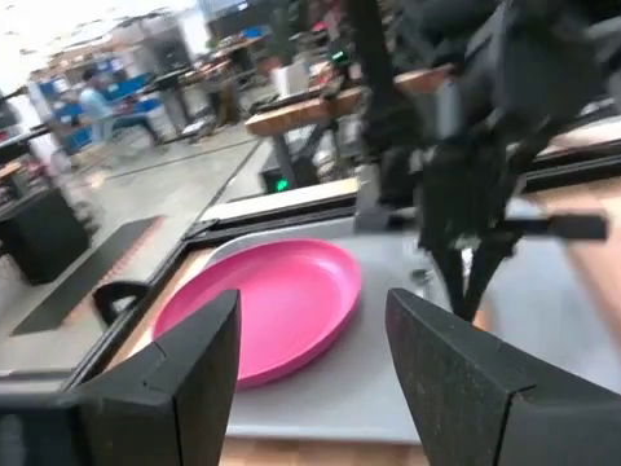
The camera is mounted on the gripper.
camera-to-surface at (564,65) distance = 25.9 centimeters.
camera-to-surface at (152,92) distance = 536.0 centimeters.
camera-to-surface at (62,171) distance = 438.7 centimeters.
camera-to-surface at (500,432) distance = 6.4 centimeters.
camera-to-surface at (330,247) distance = 54.8 centimeters.
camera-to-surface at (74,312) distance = 254.3 centimeters.
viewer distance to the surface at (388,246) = 56.9 centimeters.
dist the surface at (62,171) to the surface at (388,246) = 479.5 centimeters.
